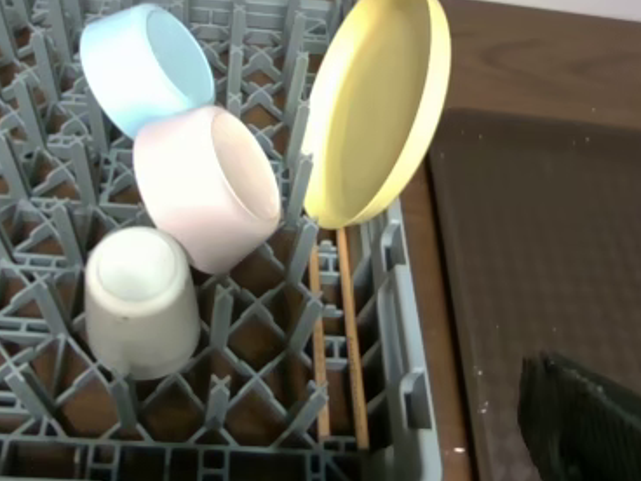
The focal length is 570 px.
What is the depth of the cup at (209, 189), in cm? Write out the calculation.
Real span ≈ 10.2 cm
Endpoints: (173, 117), (243, 256)
Span in the image = √((243 - 173)² + (256 - 117)²) = 156 px
Depth = focal length × real span / span in the image = 570 × 10.2 / 156 = 37.3 cm
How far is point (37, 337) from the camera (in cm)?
38.5
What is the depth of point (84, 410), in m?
0.370
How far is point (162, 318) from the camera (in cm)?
31.6
